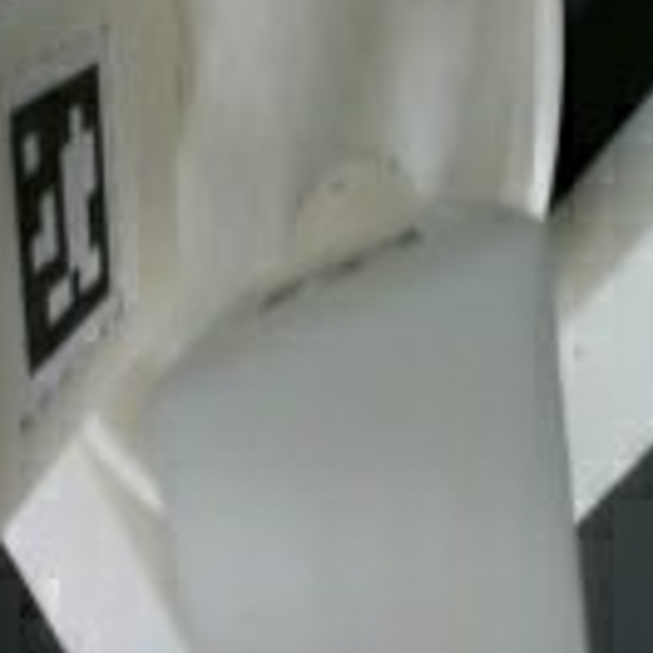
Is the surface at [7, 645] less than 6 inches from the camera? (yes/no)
No
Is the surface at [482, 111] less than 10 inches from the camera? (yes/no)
Yes
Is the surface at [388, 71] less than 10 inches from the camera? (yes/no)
Yes
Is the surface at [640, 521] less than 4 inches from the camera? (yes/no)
No
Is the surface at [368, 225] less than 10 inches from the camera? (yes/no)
Yes
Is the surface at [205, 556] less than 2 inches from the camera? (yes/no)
No
